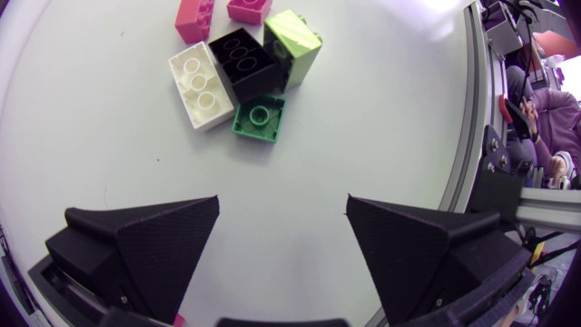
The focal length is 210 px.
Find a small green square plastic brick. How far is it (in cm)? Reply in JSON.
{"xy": [259, 113], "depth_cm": 14.3}
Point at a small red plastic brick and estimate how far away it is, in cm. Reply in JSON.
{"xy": [247, 10], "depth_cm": 14.2}
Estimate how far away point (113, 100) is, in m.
0.15
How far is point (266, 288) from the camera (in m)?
0.15
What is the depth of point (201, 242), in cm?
8.9
